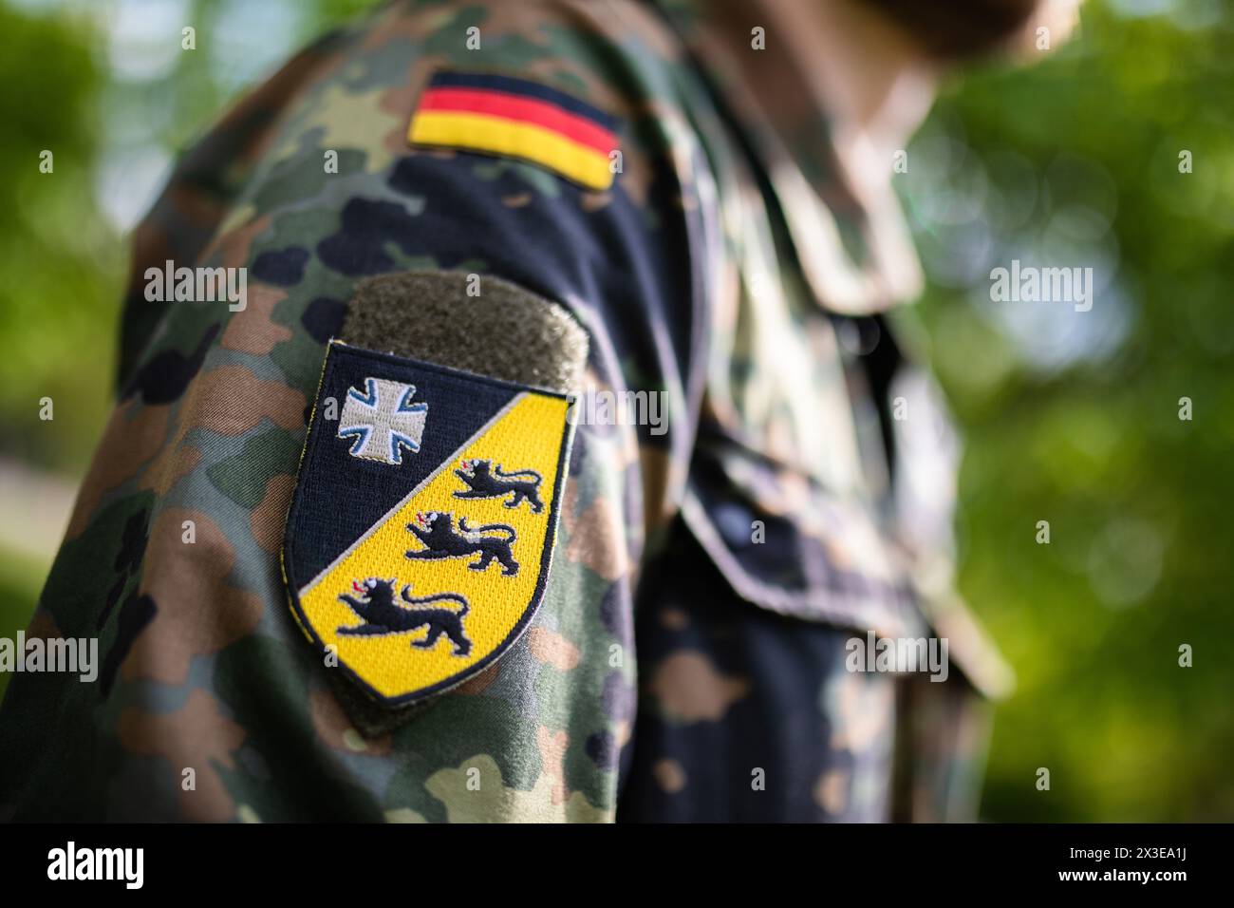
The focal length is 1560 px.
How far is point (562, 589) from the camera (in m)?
0.38
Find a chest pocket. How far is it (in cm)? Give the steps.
Location: (796, 543)
Endpoints: (692, 472), (922, 628)
Apparent span = sqrt((922 - 692)^2 + (628 - 472)^2) = 278 px
Actual span ≈ 8.1 cm
Depth = focal length * actual span / apparent span = 1560 * 8.1 / 278 = 45.5 cm
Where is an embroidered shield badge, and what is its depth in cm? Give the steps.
Location: (420, 519)
Endpoints: (391, 705), (448, 368)
Apparent span = sqrt((448 - 391)^2 + (705 - 368)^2) = 342 px
Actual span ≈ 7.9 cm
Depth = focal length * actual span / apparent span = 1560 * 7.9 / 342 = 36.0 cm
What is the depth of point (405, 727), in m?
0.36
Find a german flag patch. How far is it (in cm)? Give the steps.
Location: (516, 123)
Endpoints: (420, 99), (615, 148)
Apparent span = sqrt((615 - 420)^2 + (148 - 99)^2) = 201 px
Actual span ≈ 5.4 cm
Depth = focal length * actual span / apparent span = 1560 * 5.4 / 201 = 41.9 cm
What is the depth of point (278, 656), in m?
0.35
